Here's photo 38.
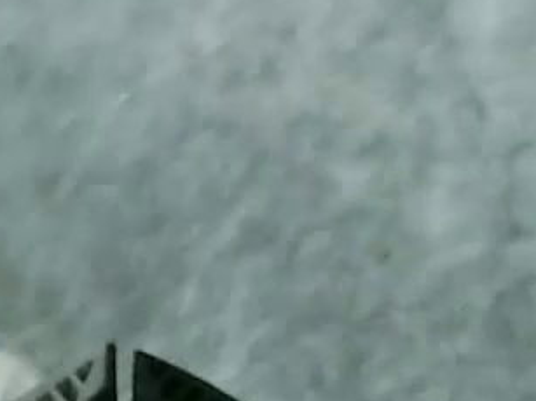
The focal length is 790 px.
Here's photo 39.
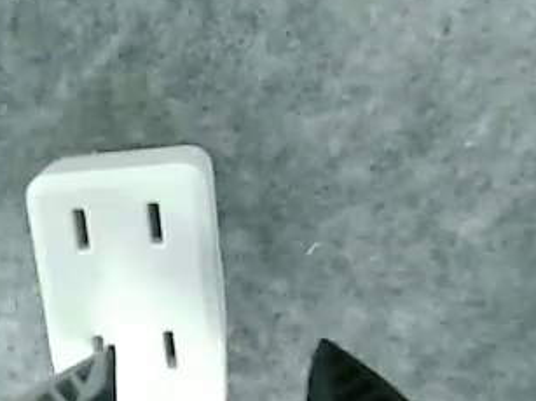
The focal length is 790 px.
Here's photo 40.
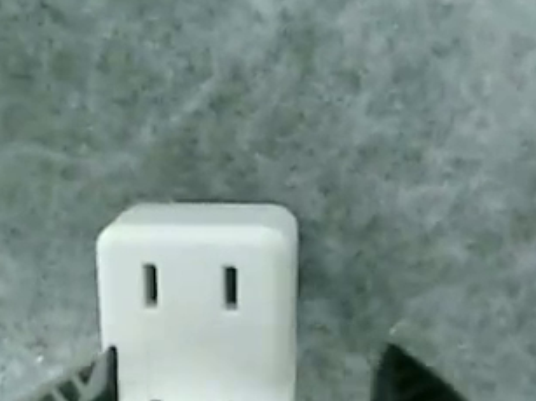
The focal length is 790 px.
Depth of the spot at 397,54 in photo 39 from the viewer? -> around 13.9 cm
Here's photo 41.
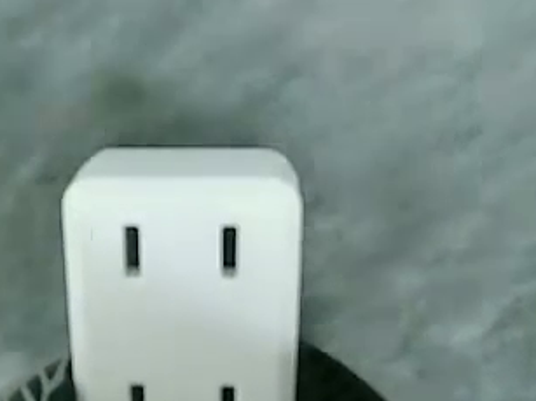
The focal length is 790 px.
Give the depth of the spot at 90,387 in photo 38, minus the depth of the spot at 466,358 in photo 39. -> -5.1 cm
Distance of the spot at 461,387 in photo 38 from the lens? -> around 15.7 cm
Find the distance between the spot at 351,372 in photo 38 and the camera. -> around 15.0 cm
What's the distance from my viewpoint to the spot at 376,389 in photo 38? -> around 15.3 cm
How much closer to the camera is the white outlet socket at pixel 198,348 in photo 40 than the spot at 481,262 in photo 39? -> 2.7 cm
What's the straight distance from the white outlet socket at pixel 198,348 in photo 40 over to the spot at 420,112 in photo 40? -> around 5.2 cm
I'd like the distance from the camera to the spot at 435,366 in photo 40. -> around 14.7 cm
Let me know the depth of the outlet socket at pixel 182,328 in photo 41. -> around 10.7 cm
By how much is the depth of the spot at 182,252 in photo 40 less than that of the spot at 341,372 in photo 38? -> 2.5 cm
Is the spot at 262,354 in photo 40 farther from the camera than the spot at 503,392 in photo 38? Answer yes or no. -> no
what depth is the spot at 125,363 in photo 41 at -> around 10.9 cm
